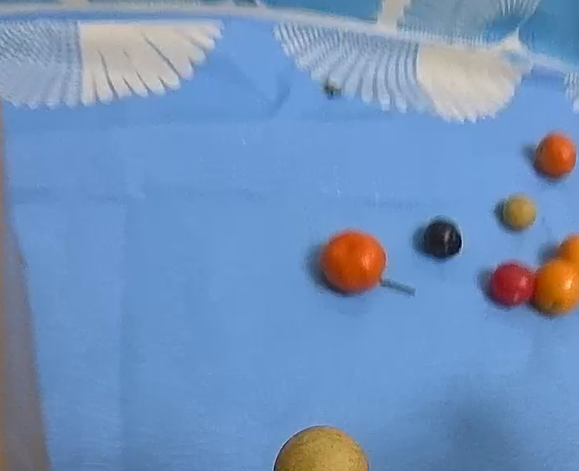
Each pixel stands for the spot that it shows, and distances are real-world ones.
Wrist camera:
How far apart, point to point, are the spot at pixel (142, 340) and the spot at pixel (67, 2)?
They're about 34.2 cm apart.
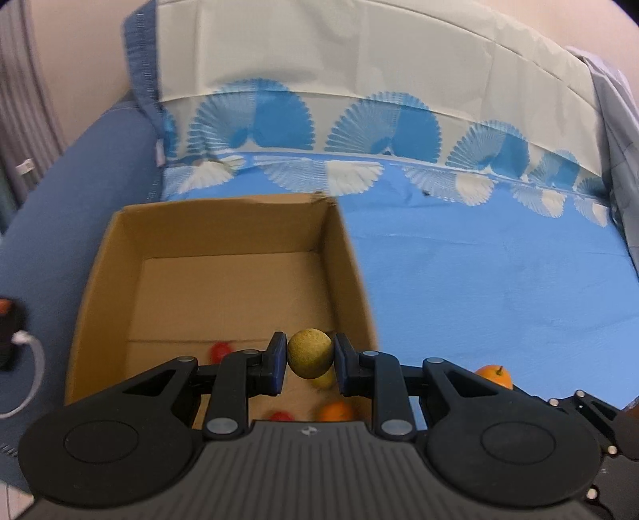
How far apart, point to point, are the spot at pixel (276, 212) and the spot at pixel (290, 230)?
They're about 3.8 cm apart.
